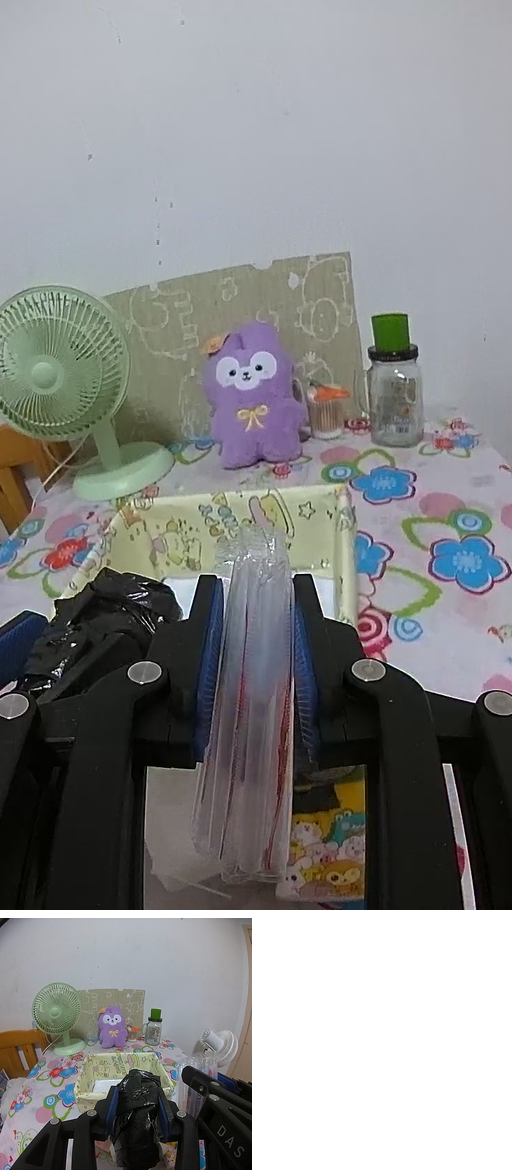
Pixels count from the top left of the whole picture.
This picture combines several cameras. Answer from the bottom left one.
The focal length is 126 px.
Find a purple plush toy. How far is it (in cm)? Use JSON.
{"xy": [111, 1027], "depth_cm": 57.5}
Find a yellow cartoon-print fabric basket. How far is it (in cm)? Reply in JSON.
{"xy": [122, 1066], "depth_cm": 35.6}
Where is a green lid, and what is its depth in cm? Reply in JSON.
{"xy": [155, 1014], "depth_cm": 57.9}
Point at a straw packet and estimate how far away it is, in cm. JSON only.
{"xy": [183, 1091], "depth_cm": 13.0}
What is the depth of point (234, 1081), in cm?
9.1
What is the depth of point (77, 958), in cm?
45.3
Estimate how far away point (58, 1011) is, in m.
0.380
